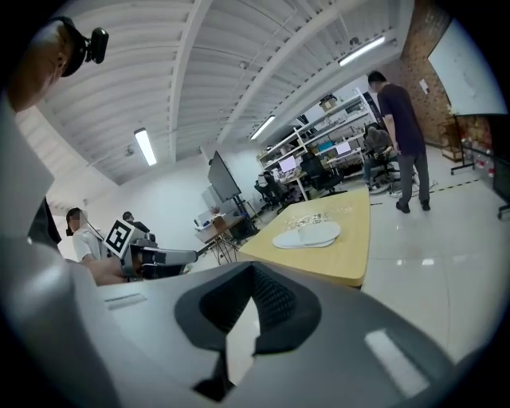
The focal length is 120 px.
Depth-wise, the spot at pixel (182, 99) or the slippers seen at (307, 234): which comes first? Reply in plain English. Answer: Of the spot at pixel (182, 99) and the slippers seen at (307, 234), the lower depth value goes to the slippers seen at (307, 234).
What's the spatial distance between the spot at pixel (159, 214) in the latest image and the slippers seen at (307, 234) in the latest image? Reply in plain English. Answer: distance from the spot at pixel (159, 214) in the latest image to the slippers seen at (307, 234) in the latest image is roughly 3.36 metres
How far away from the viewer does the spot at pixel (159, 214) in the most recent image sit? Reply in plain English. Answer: The estimated depth of the spot at pixel (159, 214) in the most recent image from the camera is 2.56 metres.
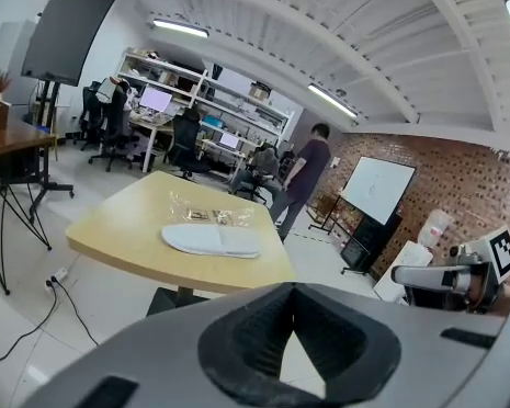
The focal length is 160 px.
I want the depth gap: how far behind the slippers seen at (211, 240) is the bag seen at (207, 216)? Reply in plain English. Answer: The distance from the camera to the bag seen at (207, 216) minus the distance to the slippers seen at (211, 240) comes out to 0.16 metres.
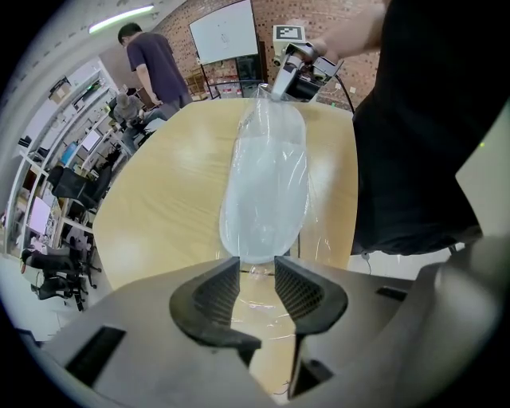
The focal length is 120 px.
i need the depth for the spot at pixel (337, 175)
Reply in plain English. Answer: The spot at pixel (337, 175) lies at roughly 0.16 metres from the camera.
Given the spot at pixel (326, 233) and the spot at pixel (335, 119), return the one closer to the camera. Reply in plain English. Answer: Depth-wise, of the spot at pixel (326, 233) and the spot at pixel (335, 119), the nearer is the spot at pixel (326, 233).
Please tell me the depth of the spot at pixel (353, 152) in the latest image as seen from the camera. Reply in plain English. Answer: In camera coordinates, the spot at pixel (353, 152) in the latest image has a depth of 0.18 metres.
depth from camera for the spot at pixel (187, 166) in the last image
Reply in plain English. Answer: Along the camera's viewing axis, the spot at pixel (187, 166) in the last image is 0.21 metres out.
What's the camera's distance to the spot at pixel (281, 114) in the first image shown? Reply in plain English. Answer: The distance between the camera and the spot at pixel (281, 114) in the first image shown comes out to 3.51 metres.
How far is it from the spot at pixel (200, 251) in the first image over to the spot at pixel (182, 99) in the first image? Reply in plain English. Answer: The spot at pixel (182, 99) in the first image lies at a distance from the spot at pixel (200, 251) in the first image of about 3.40 metres.
